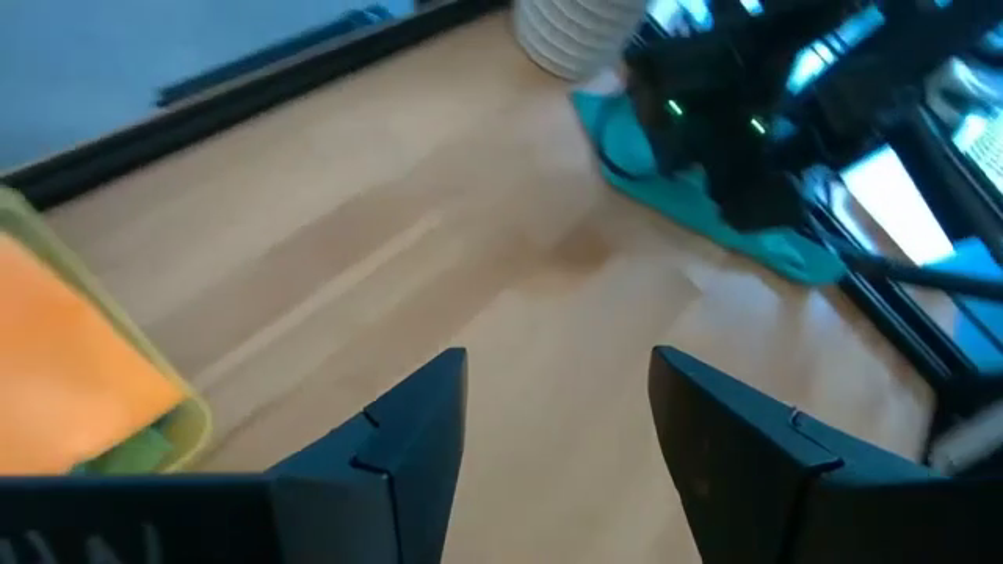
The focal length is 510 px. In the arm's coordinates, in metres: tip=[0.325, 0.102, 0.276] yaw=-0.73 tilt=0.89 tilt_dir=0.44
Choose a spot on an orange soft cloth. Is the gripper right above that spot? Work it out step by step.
Orange soft cloth: pixel (71, 368)
Spot straight below the gripper: (341, 482)
Offset right in the image ≈ -0.147 m
Offset up in the image ≈ 0.043 m
Image right, in the arm's axes = (cos(yaw), sin(yaw)) = (cos(-0.73), sin(-0.73)) = (0.745, -0.667)
Image up, in the arm's axes = (-sin(yaw), cos(yaw)) = (0.667, 0.745)
Move = offset right * image right + offset up * image up = -0.147 * (0.745, -0.667) + 0.043 * (0.667, 0.745) = (-0.081, 0.130) m
New position = tip + move = (0.325, 0.102) + (-0.081, 0.130) = (0.244, 0.232) m
Length of the move = sqrt((-0.081)^2 + 0.130^2) = 0.153 m
Lined up (within 0.02 m)? 0.153 >= 0.02, so no
